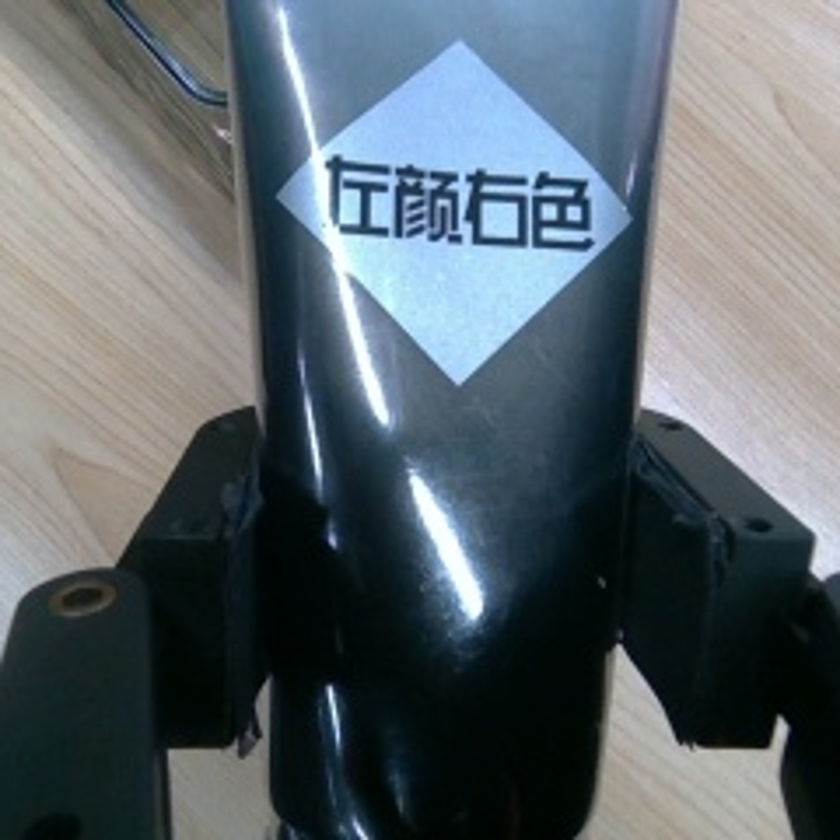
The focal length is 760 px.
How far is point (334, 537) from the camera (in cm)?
7.8
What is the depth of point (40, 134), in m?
0.24
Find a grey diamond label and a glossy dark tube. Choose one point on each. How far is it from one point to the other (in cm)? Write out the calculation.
Grey diamond label: pixel (460, 211), depth ~ 7.2 cm
Glossy dark tube: pixel (449, 124), depth ~ 7.2 cm
Difference in the image plane ~ 0.8 cm
Depth difference = 7.2 - 7.2 = 0.0 cm
Distance = sqrt(difference in the image plane**2 + depth difference**2) = sqrt(0.8**2 + 0.0**2) = 0.8 cm
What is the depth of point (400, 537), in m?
0.08
